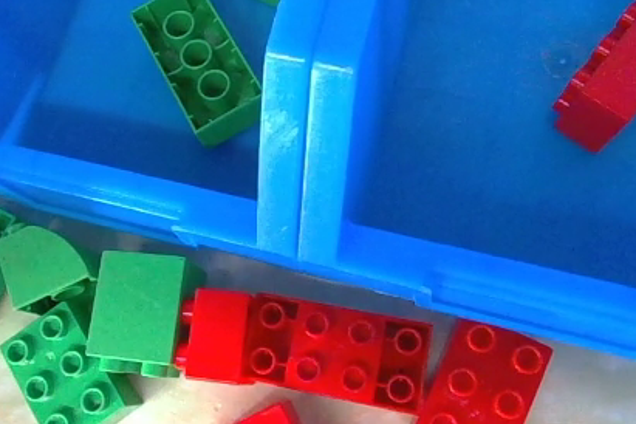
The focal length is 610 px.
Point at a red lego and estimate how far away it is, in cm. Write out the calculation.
Pixel: (338, 352)
Opposite edges: (246, 335), (424, 369)
Apparent size = sqrt((424 - 246)^2 + (369 - 335)^2) = 181 px
Actual size: about 6.3 cm
Depth = focal length * actual size / apparent size = 610 * 6.3 / 181 = 21.2 cm
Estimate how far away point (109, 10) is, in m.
0.279
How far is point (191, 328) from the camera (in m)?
0.210
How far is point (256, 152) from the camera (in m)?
0.252
